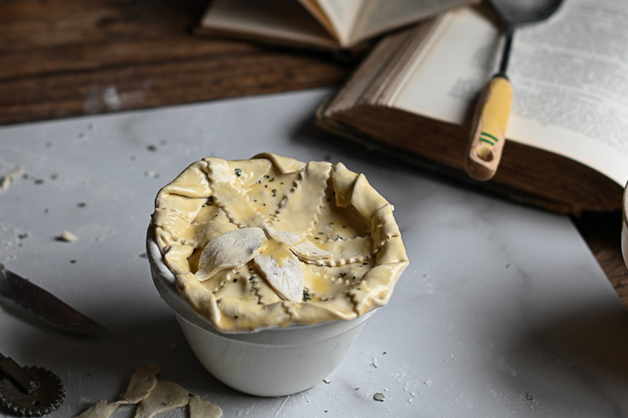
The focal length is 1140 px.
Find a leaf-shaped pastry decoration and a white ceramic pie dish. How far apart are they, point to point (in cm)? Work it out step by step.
Leaf-shaped pastry decoration: pixel (229, 251), depth ≈ 64.3 cm
White ceramic pie dish: pixel (258, 348), depth ≈ 62.7 cm
Difference across the image ≈ 5.6 cm
Depth difference = 64.3 - 62.7 = 1.6 cm
Straight-line distance = √(difference across the image² + depth difference²) = √(5.6² + 1.6²) = 5.8 cm
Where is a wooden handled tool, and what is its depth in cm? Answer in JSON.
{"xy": [489, 129], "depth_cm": 77.7}
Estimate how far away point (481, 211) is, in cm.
83.0
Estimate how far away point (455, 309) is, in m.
0.75
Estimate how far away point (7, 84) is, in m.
0.95
